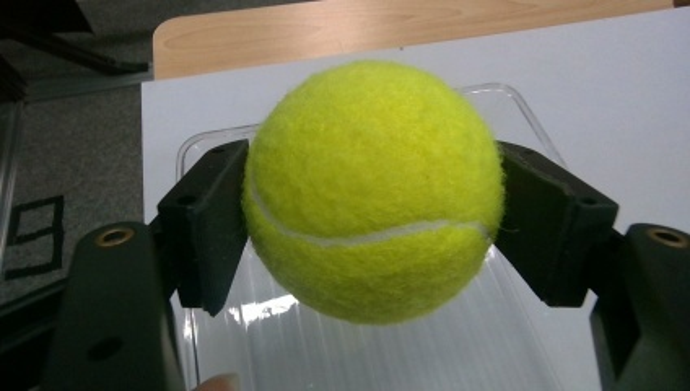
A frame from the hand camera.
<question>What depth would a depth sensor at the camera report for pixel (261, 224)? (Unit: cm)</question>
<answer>8.9 cm</answer>
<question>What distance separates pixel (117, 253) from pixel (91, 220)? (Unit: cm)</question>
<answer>101.8 cm</answer>
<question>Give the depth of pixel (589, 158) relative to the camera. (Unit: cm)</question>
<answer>25.0 cm</answer>
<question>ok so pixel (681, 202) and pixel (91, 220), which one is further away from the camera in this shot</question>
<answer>Pixel (91, 220)</answer>
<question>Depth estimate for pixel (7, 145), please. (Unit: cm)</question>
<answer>96.4 cm</answer>
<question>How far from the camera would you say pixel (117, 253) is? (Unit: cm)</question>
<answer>6.9 cm</answer>
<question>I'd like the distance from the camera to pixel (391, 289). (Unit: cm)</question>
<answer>8.0 cm</answer>
